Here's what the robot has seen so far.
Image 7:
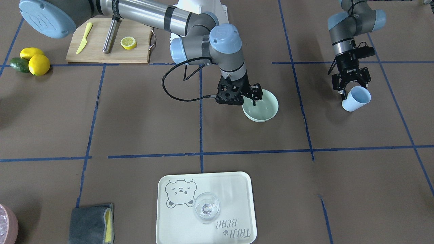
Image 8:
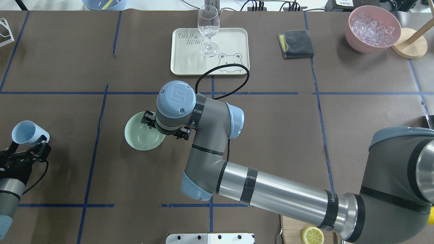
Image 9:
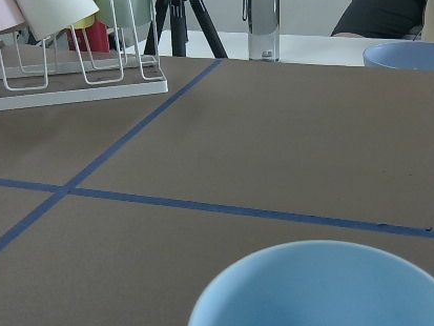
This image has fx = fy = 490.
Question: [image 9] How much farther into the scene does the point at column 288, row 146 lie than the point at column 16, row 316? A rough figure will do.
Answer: Roughly 17 cm.

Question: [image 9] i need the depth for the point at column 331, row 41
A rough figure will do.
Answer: Roughly 125 cm.

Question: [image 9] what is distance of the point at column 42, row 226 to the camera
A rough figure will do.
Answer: Roughly 34 cm.

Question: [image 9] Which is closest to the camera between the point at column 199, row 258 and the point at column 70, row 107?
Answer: The point at column 199, row 258.

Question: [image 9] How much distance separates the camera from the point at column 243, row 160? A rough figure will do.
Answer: Roughly 42 cm.

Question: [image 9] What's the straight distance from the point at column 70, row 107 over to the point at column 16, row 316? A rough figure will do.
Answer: Roughly 33 cm.

